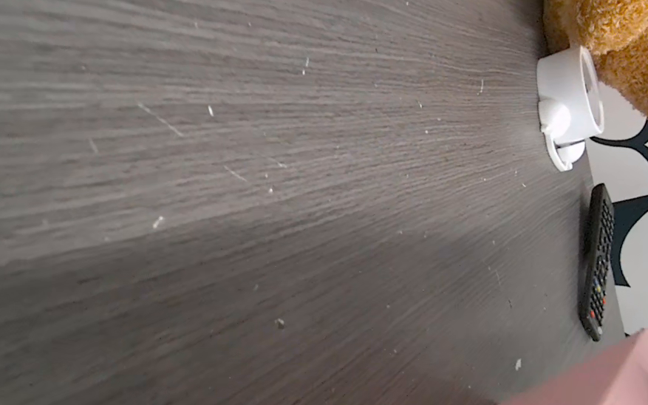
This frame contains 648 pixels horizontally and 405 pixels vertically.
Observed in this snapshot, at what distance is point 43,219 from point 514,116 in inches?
14.97

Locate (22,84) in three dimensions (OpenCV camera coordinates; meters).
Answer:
(-0.072, -0.026, 0.129)

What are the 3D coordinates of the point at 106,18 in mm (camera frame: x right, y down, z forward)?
(-60, -47, 150)

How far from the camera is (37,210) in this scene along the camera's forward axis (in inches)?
4.87

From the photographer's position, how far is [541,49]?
1.739ft

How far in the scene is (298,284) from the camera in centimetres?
18.4

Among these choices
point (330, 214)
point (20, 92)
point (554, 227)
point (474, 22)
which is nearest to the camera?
point (20, 92)

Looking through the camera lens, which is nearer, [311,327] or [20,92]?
[20,92]

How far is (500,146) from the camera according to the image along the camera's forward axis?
15.03 inches

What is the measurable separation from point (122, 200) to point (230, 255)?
0.123 ft

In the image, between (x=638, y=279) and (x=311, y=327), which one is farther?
(x=638, y=279)

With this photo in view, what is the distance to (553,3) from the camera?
20.54 inches

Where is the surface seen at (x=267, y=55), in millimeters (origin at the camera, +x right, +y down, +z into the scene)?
(-21, -51, 198)

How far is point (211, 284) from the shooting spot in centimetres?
15.5

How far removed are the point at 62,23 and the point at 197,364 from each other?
9.3 centimetres

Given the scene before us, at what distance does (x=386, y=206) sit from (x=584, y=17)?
300 millimetres

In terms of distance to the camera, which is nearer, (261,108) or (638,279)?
(261,108)

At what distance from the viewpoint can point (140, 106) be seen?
0.497ft

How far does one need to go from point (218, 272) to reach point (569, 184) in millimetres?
471

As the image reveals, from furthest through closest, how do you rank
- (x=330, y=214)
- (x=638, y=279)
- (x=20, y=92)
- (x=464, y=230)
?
(x=638, y=279)
(x=464, y=230)
(x=330, y=214)
(x=20, y=92)

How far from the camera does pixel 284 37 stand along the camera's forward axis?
20.8cm

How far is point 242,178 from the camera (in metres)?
0.175

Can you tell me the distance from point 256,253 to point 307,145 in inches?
2.09
